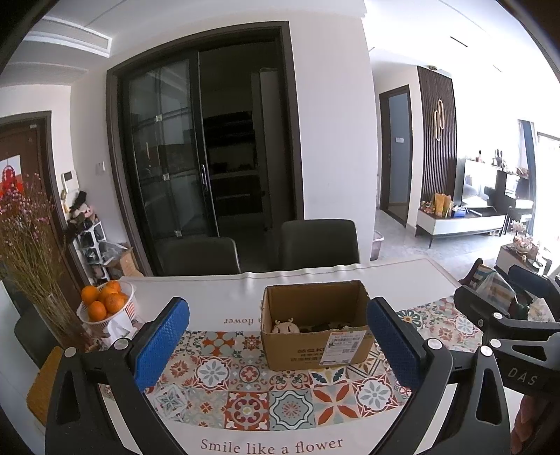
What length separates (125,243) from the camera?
5.571 feet

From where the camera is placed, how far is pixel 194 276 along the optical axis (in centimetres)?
85.4

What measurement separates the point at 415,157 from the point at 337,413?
3.060 m

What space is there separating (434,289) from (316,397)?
0.576 metres

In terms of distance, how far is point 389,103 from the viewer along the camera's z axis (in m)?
2.885

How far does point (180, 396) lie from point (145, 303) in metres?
0.437

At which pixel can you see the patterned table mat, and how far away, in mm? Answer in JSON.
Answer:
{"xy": [244, 384], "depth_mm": 415}

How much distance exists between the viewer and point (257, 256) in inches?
96.55

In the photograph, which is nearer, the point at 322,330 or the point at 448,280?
the point at 322,330

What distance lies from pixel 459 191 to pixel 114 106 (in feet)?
14.173

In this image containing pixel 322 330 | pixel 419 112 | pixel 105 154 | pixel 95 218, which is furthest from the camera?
pixel 419 112

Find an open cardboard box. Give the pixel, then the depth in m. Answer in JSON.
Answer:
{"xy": [316, 327], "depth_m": 0.534}

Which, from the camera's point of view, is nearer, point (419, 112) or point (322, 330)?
point (322, 330)

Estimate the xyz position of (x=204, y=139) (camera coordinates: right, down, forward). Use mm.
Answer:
(-568, -769, 1480)

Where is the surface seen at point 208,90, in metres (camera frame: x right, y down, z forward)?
(-1.106, -2.349, 2.698)

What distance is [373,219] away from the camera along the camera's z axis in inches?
66.87

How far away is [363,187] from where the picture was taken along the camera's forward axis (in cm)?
157.6

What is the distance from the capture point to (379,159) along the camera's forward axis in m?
3.396

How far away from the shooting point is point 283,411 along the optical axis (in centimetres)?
34.7
